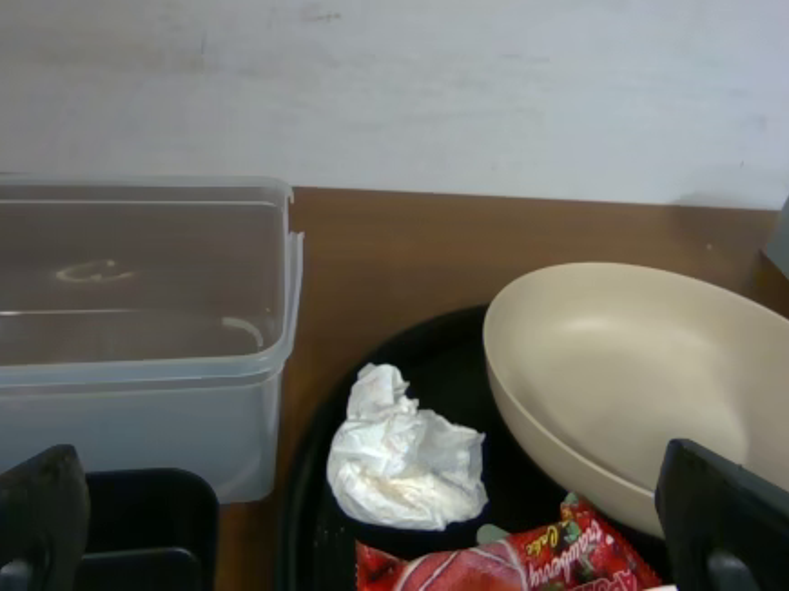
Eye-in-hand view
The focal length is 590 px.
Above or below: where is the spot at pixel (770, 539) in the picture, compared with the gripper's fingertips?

Below.

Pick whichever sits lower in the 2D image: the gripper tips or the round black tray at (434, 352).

The gripper tips.

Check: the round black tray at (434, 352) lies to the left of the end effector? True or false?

False.

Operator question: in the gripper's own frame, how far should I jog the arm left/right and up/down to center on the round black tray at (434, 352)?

3 centimetres right, 15 centimetres down.

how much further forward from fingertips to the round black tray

~25 centimetres.

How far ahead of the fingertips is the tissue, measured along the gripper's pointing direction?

~15 centimetres.

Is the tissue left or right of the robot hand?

Right.

